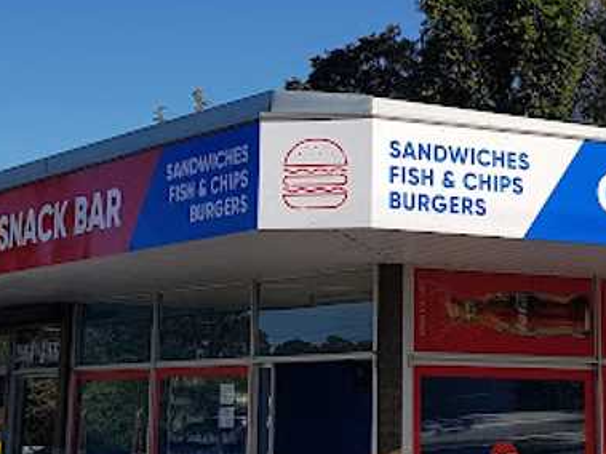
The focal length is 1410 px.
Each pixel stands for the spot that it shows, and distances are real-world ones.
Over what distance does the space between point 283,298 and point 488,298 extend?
2269mm

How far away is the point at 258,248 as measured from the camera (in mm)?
13075

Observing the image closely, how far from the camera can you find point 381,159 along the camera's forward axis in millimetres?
11685

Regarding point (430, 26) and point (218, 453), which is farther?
point (430, 26)

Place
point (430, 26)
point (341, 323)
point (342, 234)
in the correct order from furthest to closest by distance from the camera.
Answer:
1. point (430, 26)
2. point (341, 323)
3. point (342, 234)

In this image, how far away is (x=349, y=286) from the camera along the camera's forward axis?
14.3 metres

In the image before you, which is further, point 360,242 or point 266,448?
point 266,448

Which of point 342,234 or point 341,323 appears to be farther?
point 341,323

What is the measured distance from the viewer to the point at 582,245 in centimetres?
1267

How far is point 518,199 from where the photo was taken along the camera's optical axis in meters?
12.2

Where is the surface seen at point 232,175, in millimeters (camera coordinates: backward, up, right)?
(-12151, 447, -600)

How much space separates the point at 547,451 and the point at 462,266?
7.13 feet

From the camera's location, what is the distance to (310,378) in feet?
49.1

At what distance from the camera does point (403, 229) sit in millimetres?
11733

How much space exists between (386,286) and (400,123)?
7.79 ft

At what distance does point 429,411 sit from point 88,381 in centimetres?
613

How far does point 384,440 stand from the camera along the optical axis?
526 inches

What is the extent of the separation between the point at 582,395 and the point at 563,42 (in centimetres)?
2716

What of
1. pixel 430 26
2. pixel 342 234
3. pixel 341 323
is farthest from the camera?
pixel 430 26

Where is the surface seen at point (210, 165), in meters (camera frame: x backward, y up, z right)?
(-12.46, 0.54, -0.81)

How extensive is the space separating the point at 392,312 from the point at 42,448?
24.6ft

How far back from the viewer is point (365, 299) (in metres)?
14.1

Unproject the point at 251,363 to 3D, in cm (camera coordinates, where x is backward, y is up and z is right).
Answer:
(-1536, -146, -54)
